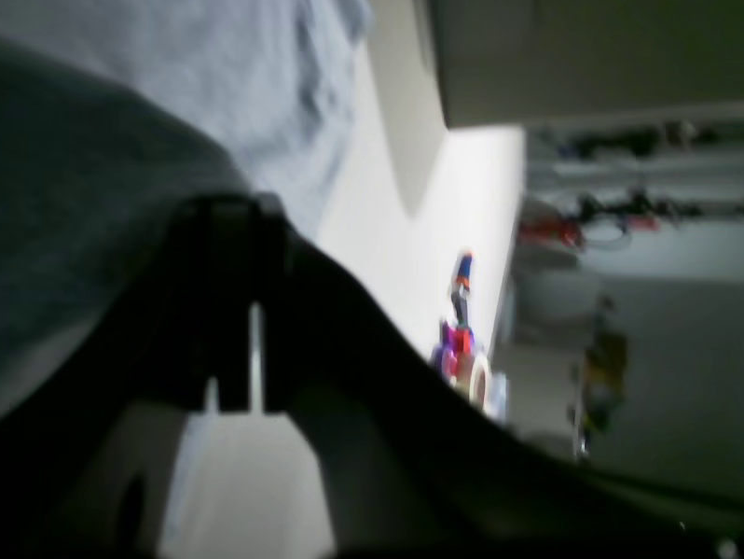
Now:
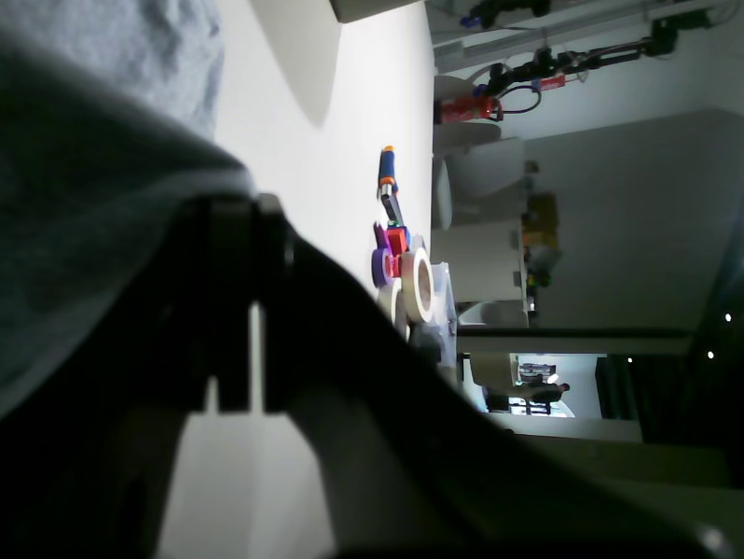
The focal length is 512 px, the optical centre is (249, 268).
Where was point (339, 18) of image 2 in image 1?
[448, 126]
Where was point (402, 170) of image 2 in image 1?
[477, 275]
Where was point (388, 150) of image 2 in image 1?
[467, 254]
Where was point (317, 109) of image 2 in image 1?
[414, 206]
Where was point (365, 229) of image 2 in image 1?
[434, 324]
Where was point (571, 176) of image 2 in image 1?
[646, 322]
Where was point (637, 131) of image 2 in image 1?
[726, 290]
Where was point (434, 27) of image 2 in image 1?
[530, 150]
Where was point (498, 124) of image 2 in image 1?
[576, 253]
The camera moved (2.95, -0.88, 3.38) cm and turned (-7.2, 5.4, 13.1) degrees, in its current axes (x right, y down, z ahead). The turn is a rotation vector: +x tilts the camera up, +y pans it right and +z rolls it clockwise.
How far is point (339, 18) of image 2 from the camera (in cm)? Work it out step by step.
Same point in image 1: (448, 126)
Lens distortion: small
Corrected for the turn = (448, 126) rotated by (7.2, -5.4, -13.1) degrees = (358, 22)
Shift in x = 358 - 339 = 19 px
Pixels from centre = 358 - 249 = 109 px
Depth = (focal length * move right - pixels from centre * move ahead) / shift = (512 * 2.95 - 109 * 3.38) / 19 = (1510.4 - 368.42) / 19 = 1141.98 / 19 = 60.1 cm
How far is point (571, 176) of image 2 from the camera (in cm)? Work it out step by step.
Same point in image 1: (646, 322)
Lens distortion: small
Corrected for the turn = (646, 322) rotated by (7.2, -5.4, -13.1) degrees = (571, 176)
Shift in x = 571 - 571 = 0 px, too small to triangulate
Depth: about 388.2 cm
